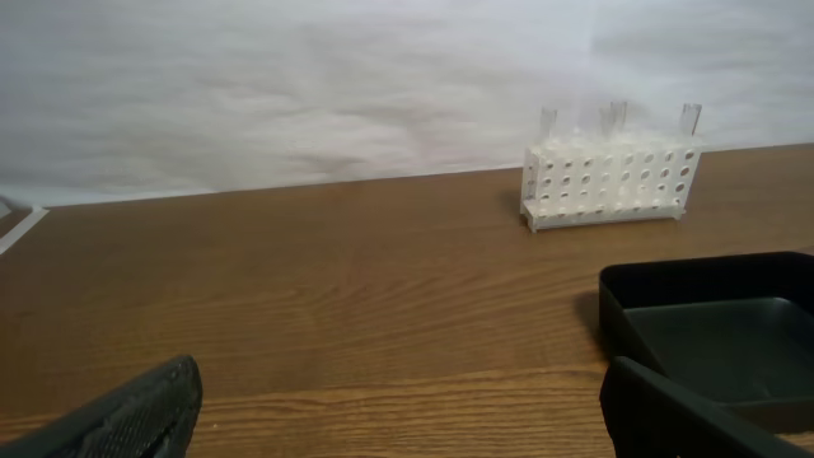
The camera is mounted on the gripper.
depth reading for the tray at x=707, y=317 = 0.333 m
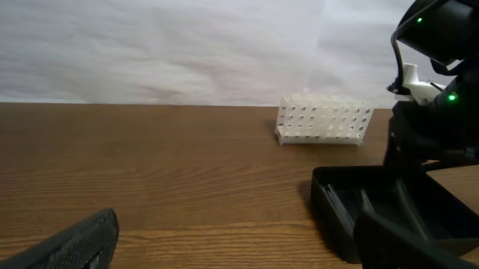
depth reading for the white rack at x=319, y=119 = 0.476 m
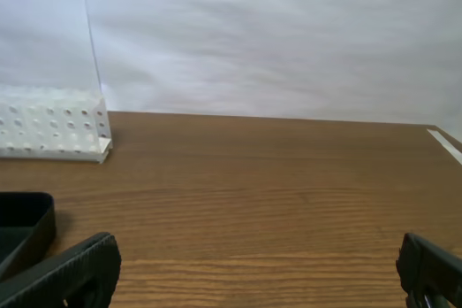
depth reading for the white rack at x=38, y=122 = 0.395 m
